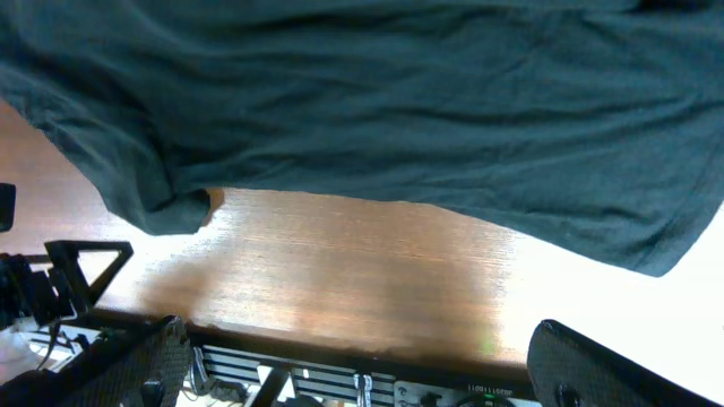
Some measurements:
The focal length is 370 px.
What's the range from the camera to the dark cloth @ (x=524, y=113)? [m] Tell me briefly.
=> The dark cloth sits about 0.288 meters away.
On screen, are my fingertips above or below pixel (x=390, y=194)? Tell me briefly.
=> The fingertips appear below pixel (x=390, y=194) in the photo.
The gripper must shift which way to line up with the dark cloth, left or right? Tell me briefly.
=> Pretty sure it's right.
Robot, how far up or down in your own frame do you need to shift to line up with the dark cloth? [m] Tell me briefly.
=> Estimate: 0.015 meters up.
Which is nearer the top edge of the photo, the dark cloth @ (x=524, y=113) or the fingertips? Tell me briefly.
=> The dark cloth @ (x=524, y=113) is closer to the top edge than the fingertips.
